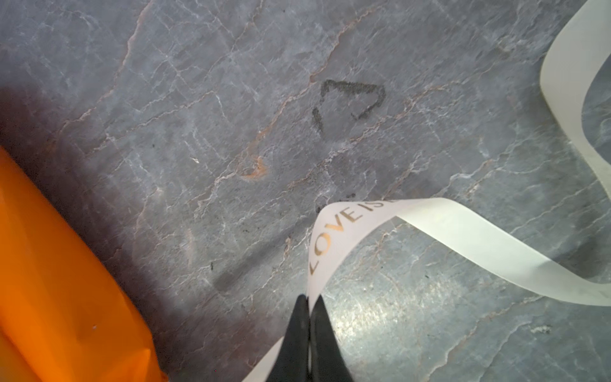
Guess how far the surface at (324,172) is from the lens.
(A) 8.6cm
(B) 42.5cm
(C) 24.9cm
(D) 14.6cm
D
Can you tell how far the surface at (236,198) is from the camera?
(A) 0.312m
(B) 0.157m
B
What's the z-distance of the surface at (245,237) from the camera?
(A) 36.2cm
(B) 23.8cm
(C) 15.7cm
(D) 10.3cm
C
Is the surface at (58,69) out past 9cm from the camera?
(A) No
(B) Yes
B
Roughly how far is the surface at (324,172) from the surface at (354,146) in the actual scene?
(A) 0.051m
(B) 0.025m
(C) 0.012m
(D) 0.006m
B
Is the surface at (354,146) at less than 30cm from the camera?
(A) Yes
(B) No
A
